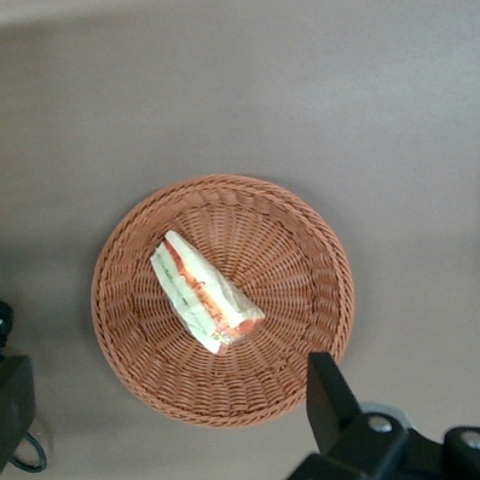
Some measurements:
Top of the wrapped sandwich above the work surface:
129 mm
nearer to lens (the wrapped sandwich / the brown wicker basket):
The wrapped sandwich
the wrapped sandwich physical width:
61 mm
